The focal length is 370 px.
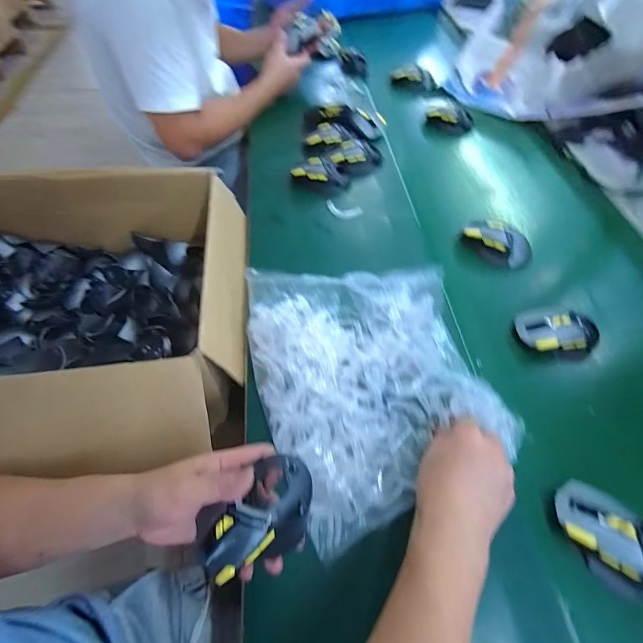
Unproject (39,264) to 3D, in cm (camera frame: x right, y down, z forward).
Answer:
(-46.1, -9.3, 59.9)

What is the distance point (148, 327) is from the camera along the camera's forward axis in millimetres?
591

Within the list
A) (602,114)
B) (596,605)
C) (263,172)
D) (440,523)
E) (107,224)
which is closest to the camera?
(440,523)

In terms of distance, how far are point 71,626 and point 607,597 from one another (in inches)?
21.60

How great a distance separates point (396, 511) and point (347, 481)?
0.057m

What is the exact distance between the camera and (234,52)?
967 millimetres

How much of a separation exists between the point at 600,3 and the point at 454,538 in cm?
109.9

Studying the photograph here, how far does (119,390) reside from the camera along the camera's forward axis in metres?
0.402

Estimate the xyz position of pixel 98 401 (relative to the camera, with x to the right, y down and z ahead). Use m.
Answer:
(-0.245, 0.088, 0.403)

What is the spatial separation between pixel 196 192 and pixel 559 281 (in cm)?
77.0

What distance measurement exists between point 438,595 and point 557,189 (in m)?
0.871

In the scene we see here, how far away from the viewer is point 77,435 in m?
0.407

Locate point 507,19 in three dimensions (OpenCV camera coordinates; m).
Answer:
(0.461, -0.749, 0.906)

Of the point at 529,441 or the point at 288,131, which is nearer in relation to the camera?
the point at 529,441

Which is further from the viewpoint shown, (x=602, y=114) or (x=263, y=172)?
(x=602, y=114)

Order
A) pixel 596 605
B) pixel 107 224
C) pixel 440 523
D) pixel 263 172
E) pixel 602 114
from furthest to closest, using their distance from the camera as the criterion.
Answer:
pixel 602 114 > pixel 263 172 > pixel 107 224 > pixel 596 605 > pixel 440 523

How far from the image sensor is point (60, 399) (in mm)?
400

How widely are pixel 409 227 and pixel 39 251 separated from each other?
657 mm

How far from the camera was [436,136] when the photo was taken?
0.872 meters

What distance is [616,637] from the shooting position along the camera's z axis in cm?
36.4

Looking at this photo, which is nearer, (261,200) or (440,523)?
(440,523)

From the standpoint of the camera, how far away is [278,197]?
687 millimetres

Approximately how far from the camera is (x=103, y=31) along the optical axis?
0.671m
